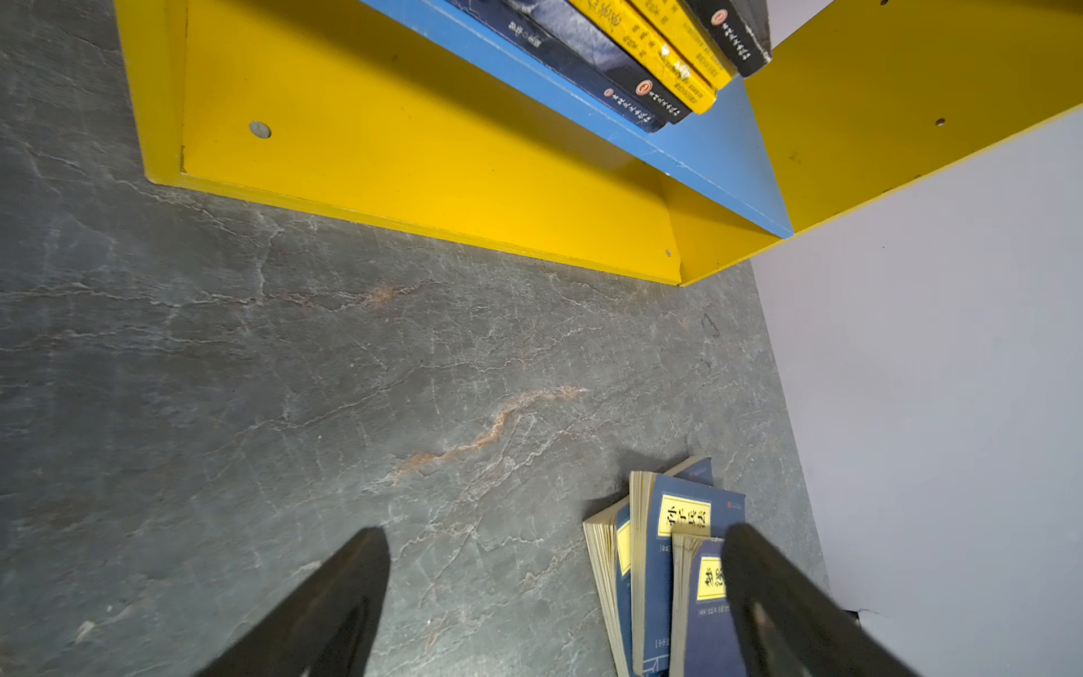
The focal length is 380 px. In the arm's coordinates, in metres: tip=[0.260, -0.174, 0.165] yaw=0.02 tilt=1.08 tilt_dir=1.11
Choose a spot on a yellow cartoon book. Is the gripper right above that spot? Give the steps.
Yellow cartoon book: at (678, 69)
Where the gripper would land: (351, 538)
Error right in the picture ≈ 0.051 m
Error up in the picture ≈ 0.186 m
Picture right, in the arm's axes = (cos(yaw), sin(yaw)) = (cos(0.02), sin(0.02)) = (1.000, 0.020)
Picture up, in the arm's axes = (-sin(yaw), cos(yaw)) = (-0.020, 1.000)
Move = error right × picture right + error up × picture up = 0.051 × (1.000, 0.020) + 0.186 × (-0.020, 1.000) = (0.047, 0.187) m
New position = tip + move = (0.260, -0.174) + (0.047, 0.187) = (0.307, 0.013) m
Length of the move = √(0.047² + 0.187²) = 0.193 m
Lined up (within 0.02 m)? 0.193 ≥ 0.02, so no
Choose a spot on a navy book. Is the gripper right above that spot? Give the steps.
Navy book: at (674, 504)
Where the gripper would land: (351, 538)
Error right in the picture ≈ 0.249 m
Error up in the picture ≈ 0.020 m
Picture right, in the arm's axes = (cos(yaw), sin(yaw)) = (cos(0.02), sin(0.02)) = (1.000, 0.020)
Picture up, in the arm's axes = (-sin(yaw), cos(yaw)) = (-0.020, 1.000)
Move = error right × picture right + error up × picture up = 0.249 × (1.000, 0.020) + 0.020 × (-0.020, 1.000) = (0.249, 0.025) m
New position = tip + move = (0.260, -0.174) + (0.249, 0.025) = (0.509, -0.149) m
Length of the move = √(0.249² + 0.025²) = 0.250 m
Lined up (within 0.02 m)? 0.250 ≥ 0.02, so no
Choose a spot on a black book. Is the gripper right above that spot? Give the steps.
Black book: at (516, 26)
Where the gripper would land: (351, 538)
Error right in the picture ≈ -0.021 m (measured in the arm's xy plane; from this camera angle, the point appears right of the landing spot)
Error up in the picture ≈ 0.172 m
Picture right, in the arm's axes = (cos(yaw), sin(yaw)) = (cos(0.02), sin(0.02)) = (1.000, 0.020)
Picture up, in the arm's axes = (-sin(yaw), cos(yaw)) = (-0.020, 1.000)
Move = error right × picture right + error up × picture up = -0.021 × (1.000, 0.020) + 0.172 × (-0.020, 1.000) = (-0.024, 0.172) m
New position = tip + move = (0.260, -0.174) + (-0.024, 0.172) = (0.236, -0.002) m
Length of the move = √((-0.024)² + 0.172²) = 0.174 m
Lined up (within 0.02 m)? 0.174 ≥ 0.02, so no
